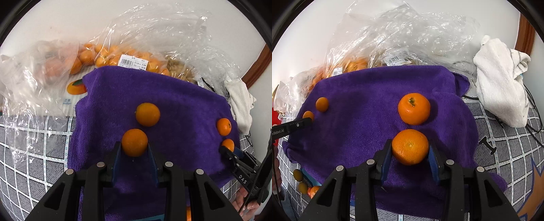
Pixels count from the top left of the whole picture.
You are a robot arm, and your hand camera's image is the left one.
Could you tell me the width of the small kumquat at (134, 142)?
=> 3.0 cm
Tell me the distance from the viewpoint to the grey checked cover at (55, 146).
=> 11.3 cm
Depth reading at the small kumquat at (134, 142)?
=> 11.2 cm
